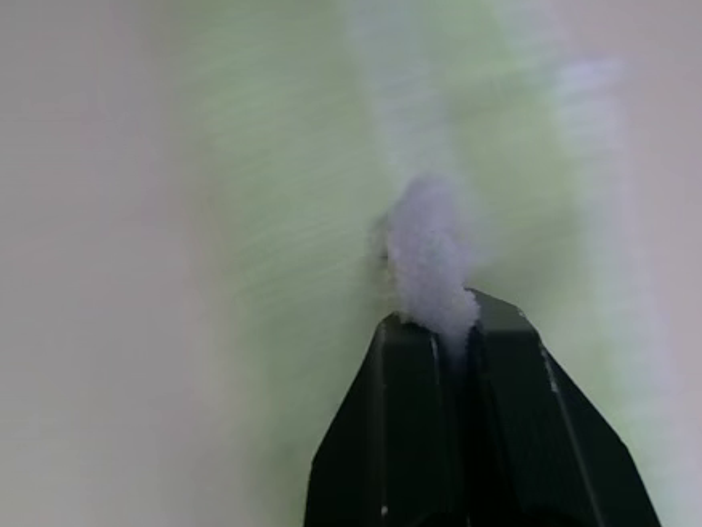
The surface at (x=388, y=325) is at a depth of 79 millimeters.
Straight-line distance, the surface at (x=330, y=441) to the surface at (x=585, y=430): 27 millimeters.
The surface at (x=457, y=314) is at a depth of 78 millimeters.
The distance between the lens and the surface at (x=330, y=441) is 67 millimeters.
By my estimate, the surface at (x=412, y=356) is 72 millimeters from the camera.
Measured in 3D, the distance from the surface at (x=457, y=314) to the surface at (x=388, y=325) is 9 millimeters.
The depth of the surface at (x=585, y=430) is 63 millimeters.
